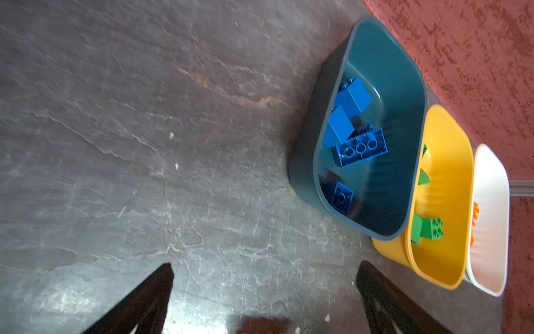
[request] End effector frame, image vertical: up or down toward the dark teal container seen at [371, 57]?
[reply] up
[request] Should you shift left or right to be lined up with the blue brick seen at [366, 146]?
[reply] right
[request] My fingers vs the green lego seen at [431, 228]: how far apart, left to right? In cm, please. Round it.
[reply] right by 27 cm
